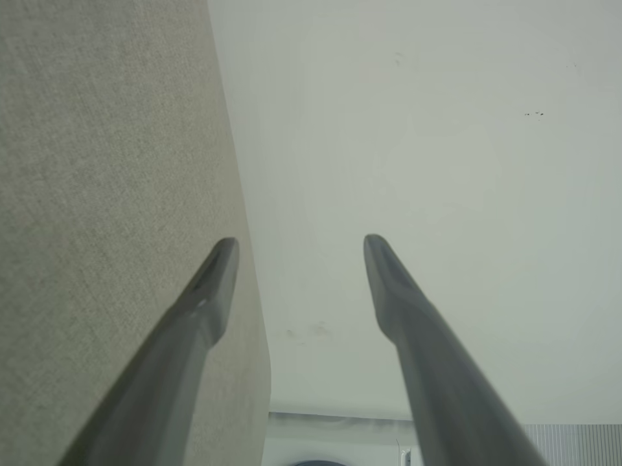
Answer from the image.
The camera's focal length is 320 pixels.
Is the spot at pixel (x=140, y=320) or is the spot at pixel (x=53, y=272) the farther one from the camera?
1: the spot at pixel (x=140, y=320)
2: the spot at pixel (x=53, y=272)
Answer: 1
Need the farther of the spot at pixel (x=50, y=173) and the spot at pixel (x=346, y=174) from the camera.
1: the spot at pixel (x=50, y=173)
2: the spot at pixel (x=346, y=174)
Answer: 2
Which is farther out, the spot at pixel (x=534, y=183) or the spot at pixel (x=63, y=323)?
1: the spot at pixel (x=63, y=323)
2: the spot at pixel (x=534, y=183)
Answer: 2
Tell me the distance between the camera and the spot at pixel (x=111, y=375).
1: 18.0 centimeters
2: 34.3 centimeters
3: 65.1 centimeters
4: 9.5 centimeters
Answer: 1
